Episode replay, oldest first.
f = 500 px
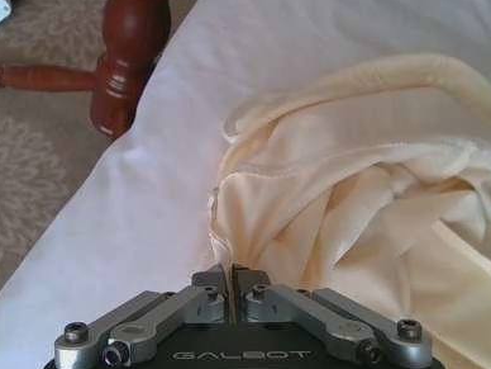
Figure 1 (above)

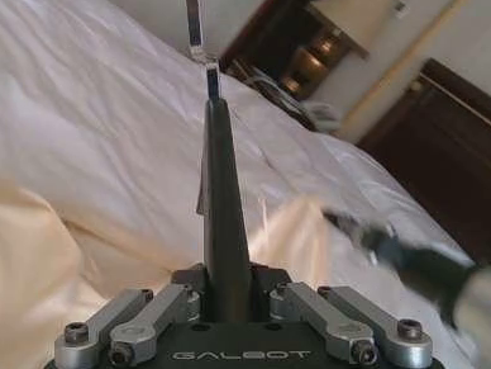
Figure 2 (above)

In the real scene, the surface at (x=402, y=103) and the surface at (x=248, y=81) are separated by 30.0 inches, point to point.
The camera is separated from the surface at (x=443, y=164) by 88.3 inches.
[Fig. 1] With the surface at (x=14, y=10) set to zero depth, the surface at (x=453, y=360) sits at -34.1 inches.
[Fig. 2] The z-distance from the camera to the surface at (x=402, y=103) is 97.8 inches.
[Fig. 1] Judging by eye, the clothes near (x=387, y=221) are 11.6 inches from the camera.
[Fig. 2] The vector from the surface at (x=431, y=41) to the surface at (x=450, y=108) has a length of 18.5 inches.
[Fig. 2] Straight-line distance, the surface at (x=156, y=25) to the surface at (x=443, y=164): 93.9 inches.
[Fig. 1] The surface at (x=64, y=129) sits 40.3 inches from the camera.
